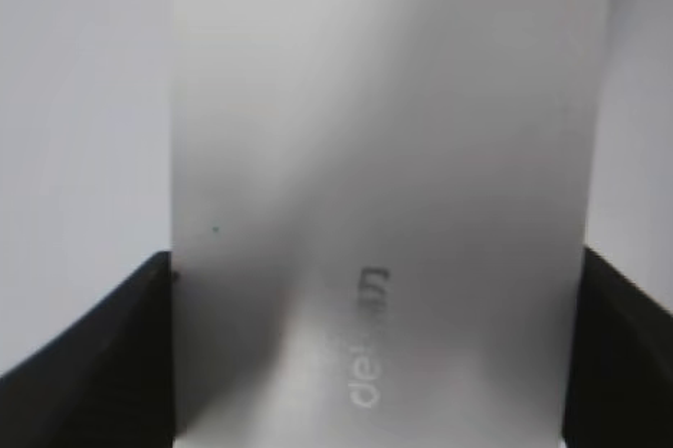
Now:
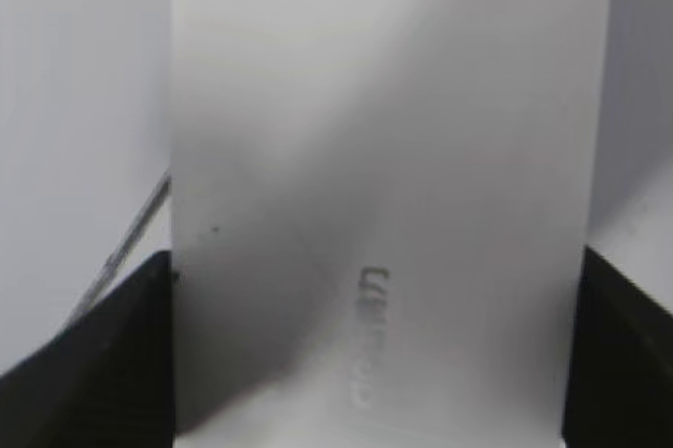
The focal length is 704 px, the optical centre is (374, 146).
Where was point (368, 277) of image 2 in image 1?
moved
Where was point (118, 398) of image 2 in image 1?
on the gripper
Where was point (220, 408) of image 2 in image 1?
moved
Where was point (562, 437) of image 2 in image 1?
on the gripper
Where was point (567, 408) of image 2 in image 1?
on the gripper
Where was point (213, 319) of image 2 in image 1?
moved
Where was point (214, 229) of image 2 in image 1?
moved
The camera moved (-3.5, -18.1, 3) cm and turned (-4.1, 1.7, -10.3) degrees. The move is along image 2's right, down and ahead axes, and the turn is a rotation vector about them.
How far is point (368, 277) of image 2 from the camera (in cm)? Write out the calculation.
Same point in image 1: it moved, so can't triangulate
Depth by eye ≈ 10.2 cm
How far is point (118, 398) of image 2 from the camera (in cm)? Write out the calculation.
Same point in image 1: it moves with the camera, so can't triangulate
Depth by eye ≈ 8.6 cm
